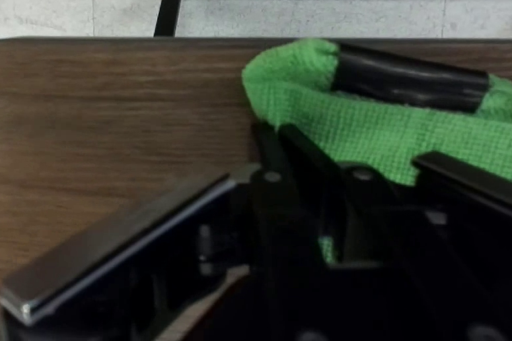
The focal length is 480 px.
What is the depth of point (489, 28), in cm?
78.6
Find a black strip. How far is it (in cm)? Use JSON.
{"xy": [390, 78], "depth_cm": 15.4}
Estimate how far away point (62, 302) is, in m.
0.083
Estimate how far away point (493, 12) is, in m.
0.784
